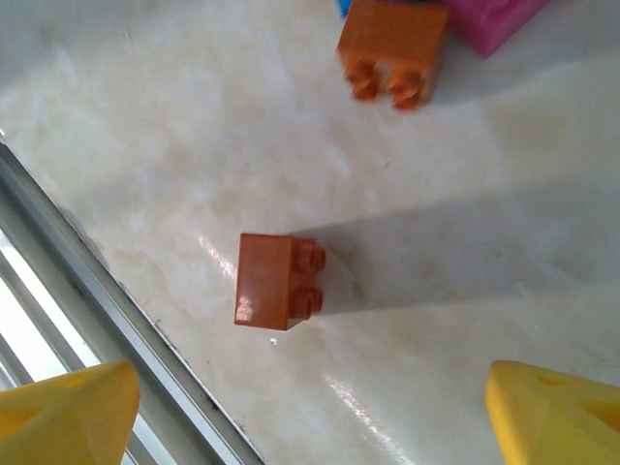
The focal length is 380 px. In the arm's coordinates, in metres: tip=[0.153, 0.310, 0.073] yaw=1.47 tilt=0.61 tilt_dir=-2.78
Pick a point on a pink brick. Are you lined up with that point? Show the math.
Pink brick: pixel (485, 23)
Going straight down, the gripper lands at: (355, 338)
Error right in the image ≈ 0.049 m
Error up in the image ≈ 0.108 m
Image right, in the arm's axes = (cos(yaw), sin(yaw)) = (cos(1.47), sin(1.47)) = (0.101, 0.995)
Image up, in the arm's axes = (-sin(yaw), cos(yaw)) = (-0.995, 0.101)
Move = error right × image right + error up × image up = 0.049 × (0.101, 0.995) + 0.108 × (-0.995, 0.101) = (-0.103, 0.060) m
New position = tip + move = (0.153, 0.310) + (-0.103, 0.060) = (0.050, 0.370) m
Distance to move = √((-0.103)² + 0.060²) = 0.119 m
Lined up (within 0.02 m)? 0.119 ≥ 0.02, so no
